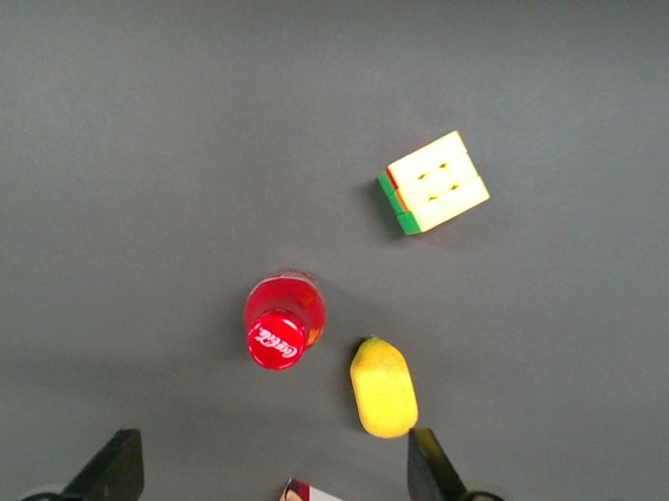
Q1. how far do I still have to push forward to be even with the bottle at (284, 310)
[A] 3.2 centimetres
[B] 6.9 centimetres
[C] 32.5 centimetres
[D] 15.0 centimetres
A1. B

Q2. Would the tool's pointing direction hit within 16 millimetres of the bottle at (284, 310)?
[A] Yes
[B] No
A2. B

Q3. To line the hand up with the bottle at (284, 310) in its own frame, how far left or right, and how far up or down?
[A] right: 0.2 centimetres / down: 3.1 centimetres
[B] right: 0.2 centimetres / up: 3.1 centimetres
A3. B

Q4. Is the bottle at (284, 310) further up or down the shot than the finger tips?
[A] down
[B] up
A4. B

